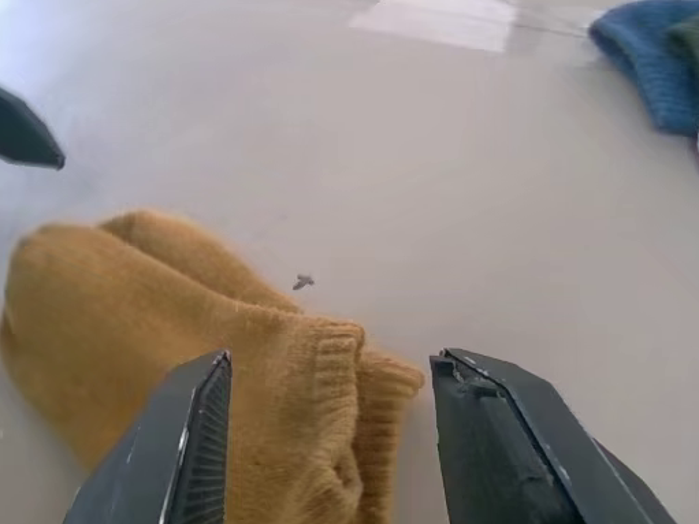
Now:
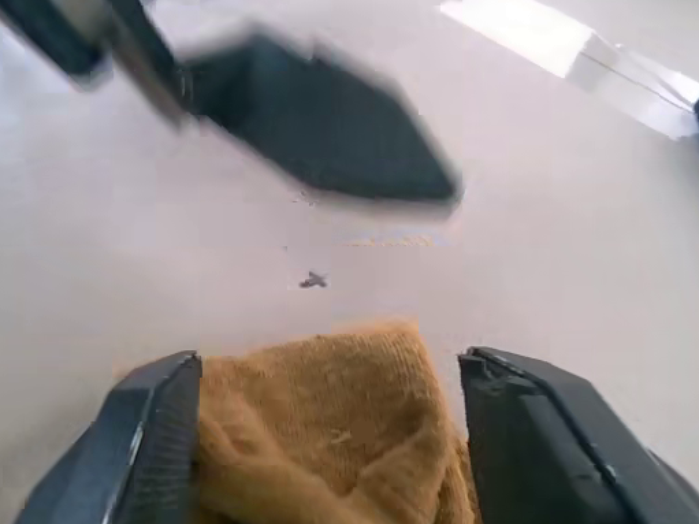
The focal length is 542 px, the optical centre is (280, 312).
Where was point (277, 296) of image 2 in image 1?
hidden
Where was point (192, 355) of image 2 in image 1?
on the gripper
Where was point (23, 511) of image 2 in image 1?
on the gripper
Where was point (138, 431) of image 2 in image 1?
on the gripper
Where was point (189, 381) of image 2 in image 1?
on the gripper
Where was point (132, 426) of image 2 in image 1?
on the gripper
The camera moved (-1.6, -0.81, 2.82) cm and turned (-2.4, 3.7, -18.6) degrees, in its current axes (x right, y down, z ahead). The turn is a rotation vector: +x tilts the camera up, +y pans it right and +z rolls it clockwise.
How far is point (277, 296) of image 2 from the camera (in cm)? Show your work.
Same point in image 1: hidden, so can't triangulate
Depth ≈ 16.7 cm
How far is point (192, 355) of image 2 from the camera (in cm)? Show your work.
Same point in image 1: it moves with the camera, so can't triangulate
Depth ≈ 9.2 cm
